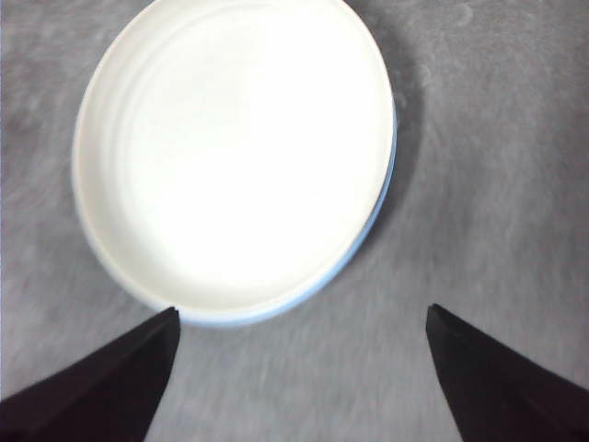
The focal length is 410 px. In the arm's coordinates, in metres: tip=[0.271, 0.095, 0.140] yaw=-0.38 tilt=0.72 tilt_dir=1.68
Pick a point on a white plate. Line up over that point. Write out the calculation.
White plate: pixel (239, 147)
Where the gripper would land: (382, 323)
Offset right in the image ≈ -0.085 m
Offset up in the image ≈ 0.109 m
Image right, in the arm's axes = (cos(yaw), sin(yaw)) = (cos(-0.38), sin(-0.38)) = (0.929, -0.371)
Image up, in the arm's axes = (-sin(yaw), cos(yaw)) = (0.371, 0.929)
Move = offset right * image right + offset up * image up = -0.085 * (0.929, -0.371) + 0.109 * (0.371, 0.929) = (-0.039, 0.133) m
New position = tip + move = (0.271, 0.095) + (-0.039, 0.133) = (0.232, 0.228) m
Distance to move = sqrt((-0.039)^2 + 0.133^2) = 0.139 m
Lined up already (within 0.02 m)? 0.139 >= 0.02, so no
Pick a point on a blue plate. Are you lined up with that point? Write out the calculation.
Blue plate: pixel (317, 212)
Where the gripper would land: (382, 323)
Offset right in the image ≈ -0.033 m
Offset up in the image ≈ 0.063 m
Image right, in the arm's axes = (cos(yaw), sin(yaw)) = (cos(-0.38), sin(-0.38)) = (0.929, -0.371)
Image up, in the arm's axes = (-sin(yaw), cos(yaw)) = (0.371, 0.929)
Move = offset right * image right + offset up * image up = -0.033 * (0.929, -0.371) + 0.063 * (0.371, 0.929) = (-0.007, 0.071) m
New position = tip + move = (0.271, 0.095) + (-0.007, 0.071) = (0.264, 0.166) m
Distance to move = sqrt((-0.007)^2 + 0.071^2) = 0.071 m
Lined up (within 0.02 m)? 0.071 >= 0.02, so no
